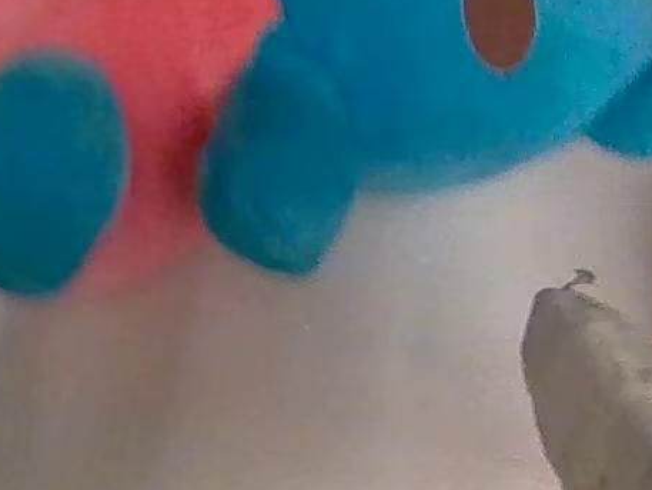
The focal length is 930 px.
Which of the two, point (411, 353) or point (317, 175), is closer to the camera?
point (317, 175)

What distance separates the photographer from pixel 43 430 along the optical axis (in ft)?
0.65

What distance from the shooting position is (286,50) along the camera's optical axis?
170 millimetres

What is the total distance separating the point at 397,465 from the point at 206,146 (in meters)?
0.10

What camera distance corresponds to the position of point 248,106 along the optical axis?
0.537ft

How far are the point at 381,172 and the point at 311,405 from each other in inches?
2.53

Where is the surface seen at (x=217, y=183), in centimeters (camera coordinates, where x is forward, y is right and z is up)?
(15.8, -1.9, 1.0)

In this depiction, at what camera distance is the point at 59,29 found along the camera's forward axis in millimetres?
157

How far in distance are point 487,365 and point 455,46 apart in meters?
0.09

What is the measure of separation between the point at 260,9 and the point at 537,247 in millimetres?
120

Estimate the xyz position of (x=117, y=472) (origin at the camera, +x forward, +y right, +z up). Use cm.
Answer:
(19.9, -4.6, -5.0)

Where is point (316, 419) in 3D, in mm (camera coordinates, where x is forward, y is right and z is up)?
(219, -3, -41)

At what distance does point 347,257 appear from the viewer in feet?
0.80

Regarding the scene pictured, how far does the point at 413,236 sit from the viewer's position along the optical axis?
0.824 ft

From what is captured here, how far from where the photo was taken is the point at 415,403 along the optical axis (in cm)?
22.8

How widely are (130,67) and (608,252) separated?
0.503 feet

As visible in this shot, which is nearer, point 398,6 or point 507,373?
point 398,6

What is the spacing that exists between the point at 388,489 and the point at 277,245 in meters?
0.08

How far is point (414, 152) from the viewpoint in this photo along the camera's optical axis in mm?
182

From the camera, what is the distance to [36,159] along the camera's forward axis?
133mm
